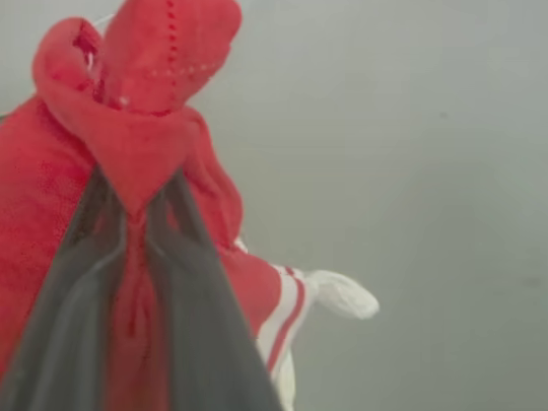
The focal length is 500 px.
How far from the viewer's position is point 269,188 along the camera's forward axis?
47.3cm

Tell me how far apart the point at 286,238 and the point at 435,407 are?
0.184 meters

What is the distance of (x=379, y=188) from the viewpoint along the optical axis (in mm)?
528

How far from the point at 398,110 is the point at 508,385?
27.3 cm

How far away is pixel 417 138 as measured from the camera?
1.870ft

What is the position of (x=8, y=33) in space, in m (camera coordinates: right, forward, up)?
(-0.149, 0.253, 0.097)

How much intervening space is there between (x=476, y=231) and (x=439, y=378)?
0.496ft

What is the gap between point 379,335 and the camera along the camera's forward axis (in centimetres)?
47.9

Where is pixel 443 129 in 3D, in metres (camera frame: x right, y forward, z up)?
(0.177, 0.591, 0.084)

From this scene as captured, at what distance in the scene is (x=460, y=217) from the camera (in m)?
0.560

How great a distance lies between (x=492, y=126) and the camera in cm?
62.2

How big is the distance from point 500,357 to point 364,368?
14.3 centimetres

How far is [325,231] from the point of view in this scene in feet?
1.593

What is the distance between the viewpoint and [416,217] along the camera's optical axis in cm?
53.6

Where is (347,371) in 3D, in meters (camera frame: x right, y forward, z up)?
(0.055, 0.456, -0.135)

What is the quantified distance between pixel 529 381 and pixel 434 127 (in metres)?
0.252

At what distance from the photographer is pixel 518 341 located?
0.543 metres

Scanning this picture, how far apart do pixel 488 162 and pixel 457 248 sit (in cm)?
11.6
